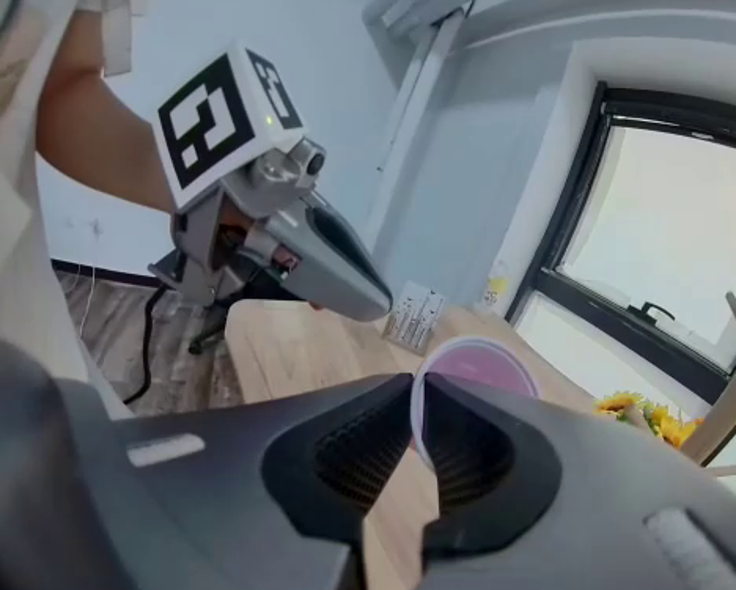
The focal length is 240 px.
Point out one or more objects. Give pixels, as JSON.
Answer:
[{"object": "cup", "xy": [477, 367]}]

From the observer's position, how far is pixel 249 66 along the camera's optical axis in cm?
8.6

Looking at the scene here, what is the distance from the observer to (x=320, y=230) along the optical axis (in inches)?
7.22

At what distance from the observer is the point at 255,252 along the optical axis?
14.2cm

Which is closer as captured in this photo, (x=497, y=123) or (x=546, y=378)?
(x=546, y=378)

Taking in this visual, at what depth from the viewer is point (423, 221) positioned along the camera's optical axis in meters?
1.12

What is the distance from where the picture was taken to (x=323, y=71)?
101.9 centimetres

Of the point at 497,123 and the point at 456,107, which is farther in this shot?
the point at 456,107

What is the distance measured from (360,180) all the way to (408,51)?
0.93 m

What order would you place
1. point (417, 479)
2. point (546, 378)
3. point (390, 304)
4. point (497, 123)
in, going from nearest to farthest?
point (390, 304) < point (417, 479) < point (546, 378) < point (497, 123)

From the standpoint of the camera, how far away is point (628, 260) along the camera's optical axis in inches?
20.75

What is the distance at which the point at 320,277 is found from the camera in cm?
14.4

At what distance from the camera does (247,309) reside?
48.2 cm

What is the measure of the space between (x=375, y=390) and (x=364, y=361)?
360mm

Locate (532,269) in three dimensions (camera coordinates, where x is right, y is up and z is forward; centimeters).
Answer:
(66.1, 8.6, 81.2)

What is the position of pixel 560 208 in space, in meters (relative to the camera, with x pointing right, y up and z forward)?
(0.734, 0.319, 0.682)

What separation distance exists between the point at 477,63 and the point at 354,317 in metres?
1.39

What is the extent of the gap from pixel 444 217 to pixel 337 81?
41.33 inches
